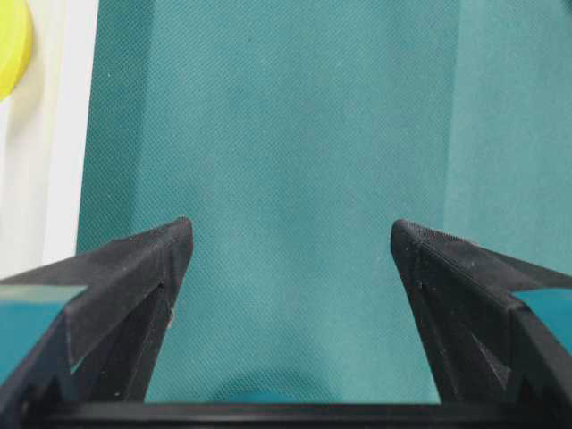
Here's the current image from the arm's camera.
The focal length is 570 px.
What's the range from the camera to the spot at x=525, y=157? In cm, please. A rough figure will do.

25

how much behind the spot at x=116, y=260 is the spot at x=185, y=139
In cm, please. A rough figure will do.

11

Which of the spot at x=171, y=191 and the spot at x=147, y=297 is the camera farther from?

spot at x=171, y=191

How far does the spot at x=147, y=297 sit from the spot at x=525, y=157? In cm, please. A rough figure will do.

18

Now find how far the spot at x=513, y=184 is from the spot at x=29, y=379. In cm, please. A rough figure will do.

21

